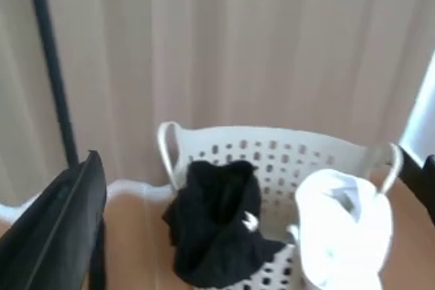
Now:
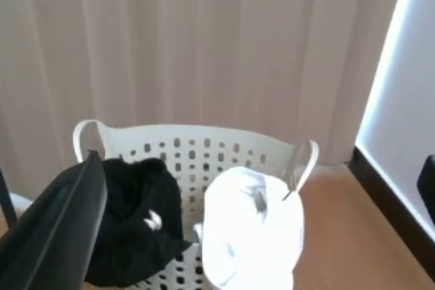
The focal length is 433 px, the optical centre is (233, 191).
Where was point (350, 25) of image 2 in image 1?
[405, 31]
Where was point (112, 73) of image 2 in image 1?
[174, 76]
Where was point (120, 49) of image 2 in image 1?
[184, 52]
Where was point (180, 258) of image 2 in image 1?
[271, 260]
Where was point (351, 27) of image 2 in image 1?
[406, 32]
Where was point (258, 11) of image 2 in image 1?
[319, 16]
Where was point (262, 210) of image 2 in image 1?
[351, 212]
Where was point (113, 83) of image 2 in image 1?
[174, 85]
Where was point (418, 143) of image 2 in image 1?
out of view
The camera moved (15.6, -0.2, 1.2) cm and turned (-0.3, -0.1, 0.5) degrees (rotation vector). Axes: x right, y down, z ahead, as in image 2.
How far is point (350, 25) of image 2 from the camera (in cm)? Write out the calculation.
In image 1: (405, 31)
Lens distortion: small
Corrected for the turn = (405, 31) rotated by (0.3, 0.1, -0.5) degrees = (405, 27)
Parallax in x = 405 - 350 = 55 px
Pixels from centre = 405 - 233 = 172 px
Depth = (focal length * move right - pixels from centre * move ahead) / parallax = (433 * 15.6 - 172 * 1.2) / 55 = (6754.8 - 206.4) / 55 = 6548.4 / 55 = 119.1 cm
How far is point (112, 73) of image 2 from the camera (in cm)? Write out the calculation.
In image 1: (174, 76)
Lens distortion: small
Corrected for the turn = (174, 76) rotated by (0.3, 0.1, -0.5) degrees = (174, 74)
Parallax in x = 174 - 112 = 62 px
Pixels from centre = 174 - 233 = -59 px
Depth = (focal length * move right - pixels from centre * move ahead) / parallax = (433 * 15.6 - (-59) * 1.2) / 62 = (6754.8 - (-70.8)) / 62 = 6825.6 / 62 = 110.1 cm
